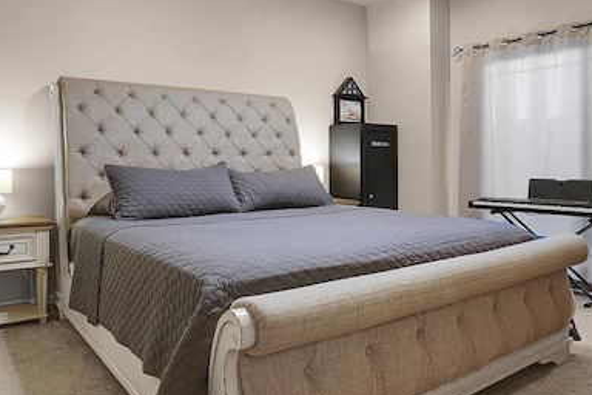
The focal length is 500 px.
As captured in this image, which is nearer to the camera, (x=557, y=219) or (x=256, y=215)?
(x=256, y=215)

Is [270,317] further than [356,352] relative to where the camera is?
No

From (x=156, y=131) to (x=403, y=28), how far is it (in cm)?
259

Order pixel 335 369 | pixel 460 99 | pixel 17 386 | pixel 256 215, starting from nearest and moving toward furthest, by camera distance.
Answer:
pixel 335 369 < pixel 17 386 < pixel 256 215 < pixel 460 99

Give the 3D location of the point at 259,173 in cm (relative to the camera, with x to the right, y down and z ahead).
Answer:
(-25, -17, 345)

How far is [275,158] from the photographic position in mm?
3951

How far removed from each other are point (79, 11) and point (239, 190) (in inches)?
65.2

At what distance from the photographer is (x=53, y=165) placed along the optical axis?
3.27 metres

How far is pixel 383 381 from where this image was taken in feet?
5.25

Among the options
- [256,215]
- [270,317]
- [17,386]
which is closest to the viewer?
[270,317]

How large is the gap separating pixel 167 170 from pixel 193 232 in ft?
3.26

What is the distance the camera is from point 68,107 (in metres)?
3.10

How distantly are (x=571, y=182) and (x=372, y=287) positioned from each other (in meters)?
2.66

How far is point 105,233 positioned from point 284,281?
1207 millimetres

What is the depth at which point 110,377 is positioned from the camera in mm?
2240

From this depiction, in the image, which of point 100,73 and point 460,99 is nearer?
point 100,73

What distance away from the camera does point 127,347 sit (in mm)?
1853

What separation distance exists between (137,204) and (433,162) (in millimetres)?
2778

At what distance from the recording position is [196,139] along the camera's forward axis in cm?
356

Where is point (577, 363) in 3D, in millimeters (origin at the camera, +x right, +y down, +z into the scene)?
(1323, 775, 2411)

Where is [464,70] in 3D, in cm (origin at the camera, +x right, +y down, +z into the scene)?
(148, -112, 430)

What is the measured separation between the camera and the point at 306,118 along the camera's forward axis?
4540 mm

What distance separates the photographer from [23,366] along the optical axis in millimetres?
2373
